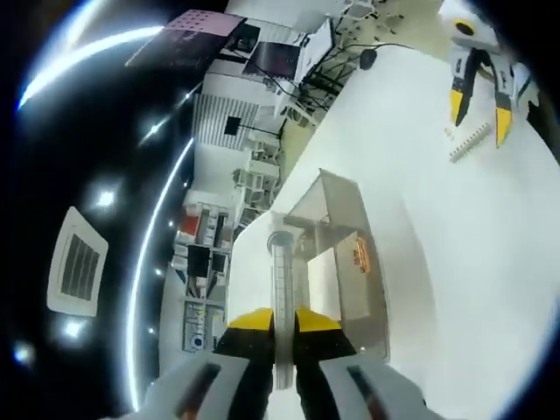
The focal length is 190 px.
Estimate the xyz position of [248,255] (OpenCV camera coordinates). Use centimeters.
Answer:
(-6.1, 5.8, 30.9)

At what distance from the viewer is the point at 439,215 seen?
0.215m

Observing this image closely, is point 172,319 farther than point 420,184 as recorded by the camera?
Yes

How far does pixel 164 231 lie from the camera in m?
4.196

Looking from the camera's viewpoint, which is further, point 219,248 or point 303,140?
point 219,248

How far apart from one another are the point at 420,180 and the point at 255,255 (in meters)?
0.316

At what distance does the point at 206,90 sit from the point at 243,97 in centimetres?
102.6

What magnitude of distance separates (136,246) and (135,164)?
1.557 m

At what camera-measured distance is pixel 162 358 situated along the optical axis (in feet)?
10.167

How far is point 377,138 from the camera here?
14.82 inches

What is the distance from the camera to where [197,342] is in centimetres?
375.0

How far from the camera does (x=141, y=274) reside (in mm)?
3060

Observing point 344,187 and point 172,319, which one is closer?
point 344,187

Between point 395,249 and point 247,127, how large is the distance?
5138mm

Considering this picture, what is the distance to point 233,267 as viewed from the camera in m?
0.362

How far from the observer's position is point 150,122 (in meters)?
2.303

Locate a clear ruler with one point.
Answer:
[281,297]

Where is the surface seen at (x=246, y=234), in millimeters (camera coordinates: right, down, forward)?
(-71, 23, 346)
